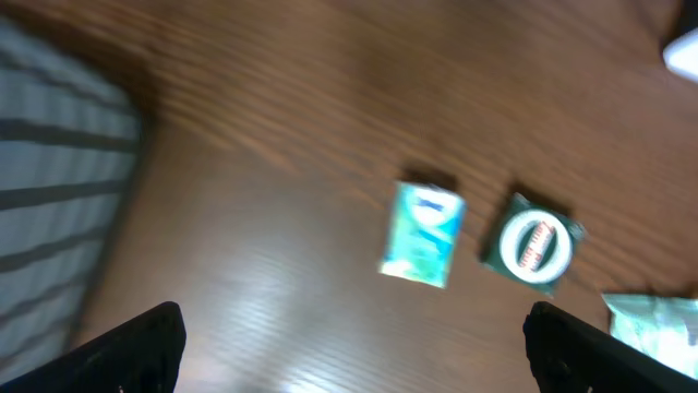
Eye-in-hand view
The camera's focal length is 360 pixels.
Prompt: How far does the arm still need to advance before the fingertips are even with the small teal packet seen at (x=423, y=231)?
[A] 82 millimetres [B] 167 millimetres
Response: [B] 167 millimetres

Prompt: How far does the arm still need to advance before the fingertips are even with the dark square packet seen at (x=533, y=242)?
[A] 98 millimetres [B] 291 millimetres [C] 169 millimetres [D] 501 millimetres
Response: [C] 169 millimetres

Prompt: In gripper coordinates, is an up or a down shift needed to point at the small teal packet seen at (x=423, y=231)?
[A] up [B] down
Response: [B] down

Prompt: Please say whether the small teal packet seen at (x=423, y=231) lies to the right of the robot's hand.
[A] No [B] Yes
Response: [B] Yes

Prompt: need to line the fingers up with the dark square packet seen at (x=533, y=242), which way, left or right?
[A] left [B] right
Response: [B] right

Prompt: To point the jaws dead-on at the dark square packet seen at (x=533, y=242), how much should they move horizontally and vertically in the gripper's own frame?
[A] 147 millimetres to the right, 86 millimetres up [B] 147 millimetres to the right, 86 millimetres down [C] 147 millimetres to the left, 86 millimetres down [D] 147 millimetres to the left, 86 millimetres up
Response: [B] 147 millimetres to the right, 86 millimetres down

